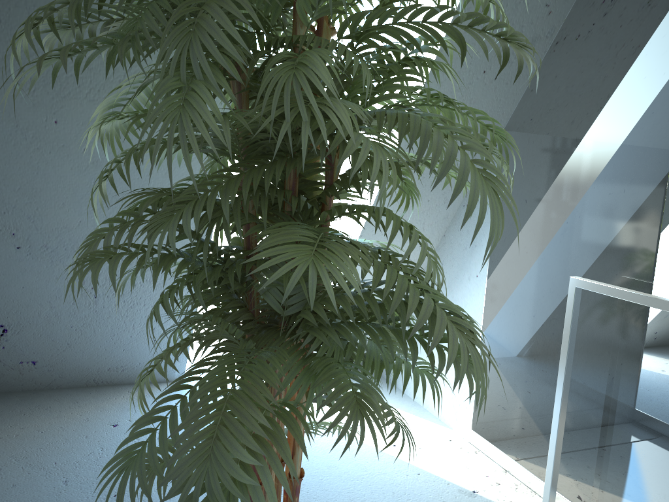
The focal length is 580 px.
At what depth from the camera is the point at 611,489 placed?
1872mm

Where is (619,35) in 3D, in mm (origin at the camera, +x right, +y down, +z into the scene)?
(917, -694, 1867)

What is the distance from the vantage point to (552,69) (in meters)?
2.14

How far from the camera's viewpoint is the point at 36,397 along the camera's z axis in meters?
2.73

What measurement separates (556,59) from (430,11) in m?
1.27

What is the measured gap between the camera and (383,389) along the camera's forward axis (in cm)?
314

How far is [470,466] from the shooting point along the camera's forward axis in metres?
2.35

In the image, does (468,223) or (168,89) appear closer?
(168,89)

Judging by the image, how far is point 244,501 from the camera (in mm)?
799

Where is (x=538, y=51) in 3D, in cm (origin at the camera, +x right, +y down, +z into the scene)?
(76, -74, 216)

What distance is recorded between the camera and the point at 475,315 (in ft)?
8.34

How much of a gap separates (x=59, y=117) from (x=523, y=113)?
1.68m

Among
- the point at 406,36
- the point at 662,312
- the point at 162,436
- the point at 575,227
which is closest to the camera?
the point at 162,436

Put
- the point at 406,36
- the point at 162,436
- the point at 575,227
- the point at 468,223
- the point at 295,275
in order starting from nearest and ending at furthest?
the point at 295,275 < the point at 162,436 < the point at 406,36 < the point at 575,227 < the point at 468,223

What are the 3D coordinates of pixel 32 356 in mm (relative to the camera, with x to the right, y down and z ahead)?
(-1368, 479, 2629)

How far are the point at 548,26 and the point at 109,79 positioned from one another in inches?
60.1

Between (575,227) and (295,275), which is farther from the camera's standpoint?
(575,227)

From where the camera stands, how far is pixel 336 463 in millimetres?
2305

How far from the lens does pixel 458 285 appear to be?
8.76 feet

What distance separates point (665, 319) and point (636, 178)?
44 cm

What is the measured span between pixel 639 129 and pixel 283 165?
4.25 feet

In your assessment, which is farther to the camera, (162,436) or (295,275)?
(162,436)

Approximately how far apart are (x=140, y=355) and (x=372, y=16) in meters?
2.24
